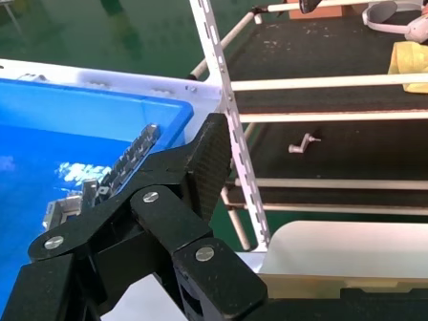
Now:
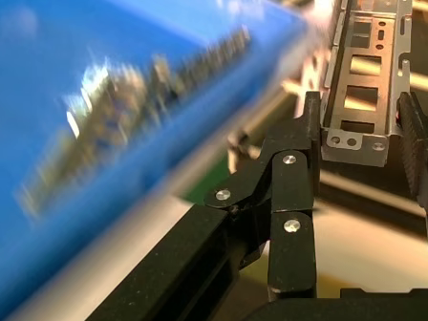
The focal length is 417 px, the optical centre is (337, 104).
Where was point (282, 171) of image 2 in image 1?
on the gripper
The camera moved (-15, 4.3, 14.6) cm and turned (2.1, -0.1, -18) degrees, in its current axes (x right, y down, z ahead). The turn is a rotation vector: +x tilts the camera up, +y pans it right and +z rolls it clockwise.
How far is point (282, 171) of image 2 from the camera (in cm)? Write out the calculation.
Match in image 1: it moves with the camera, so can't triangulate
Depth by eye ≈ 11.6 cm
